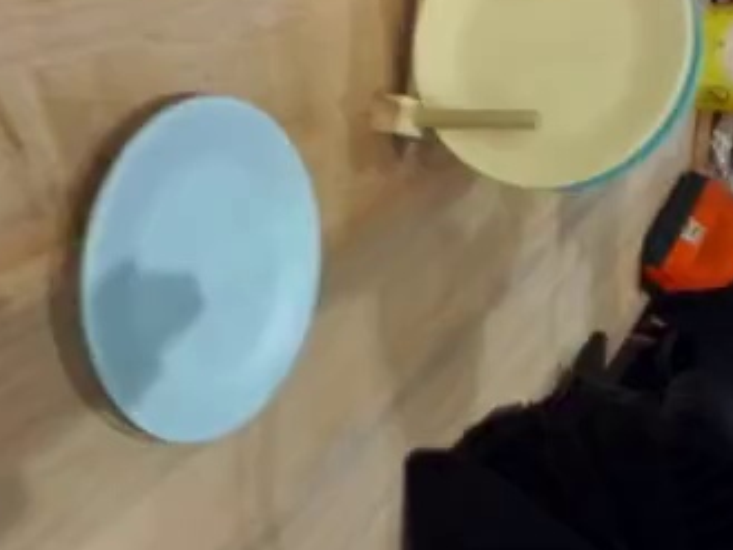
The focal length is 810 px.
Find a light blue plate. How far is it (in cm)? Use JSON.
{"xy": [201, 261], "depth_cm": 27.0}
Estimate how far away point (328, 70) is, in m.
0.318
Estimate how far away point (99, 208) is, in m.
0.226
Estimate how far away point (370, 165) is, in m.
0.361
